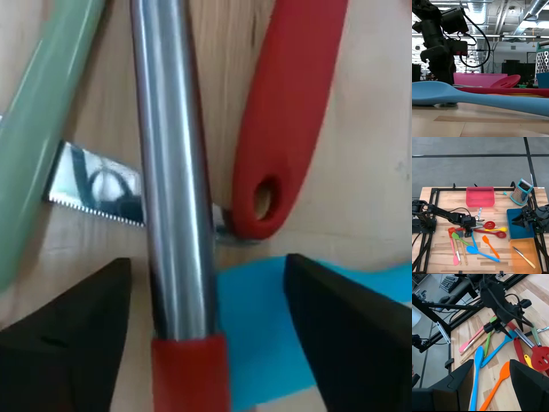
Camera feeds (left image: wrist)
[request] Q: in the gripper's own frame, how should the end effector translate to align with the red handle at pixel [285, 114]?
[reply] right: 19 mm and up: 45 mm
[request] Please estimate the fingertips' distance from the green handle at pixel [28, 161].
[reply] 62 mm
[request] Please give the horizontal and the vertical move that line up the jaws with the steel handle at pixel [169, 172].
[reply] left: 12 mm and up: 33 mm
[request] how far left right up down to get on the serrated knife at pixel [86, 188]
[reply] left: 37 mm and up: 24 mm
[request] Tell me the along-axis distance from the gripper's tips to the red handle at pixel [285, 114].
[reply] 9 mm
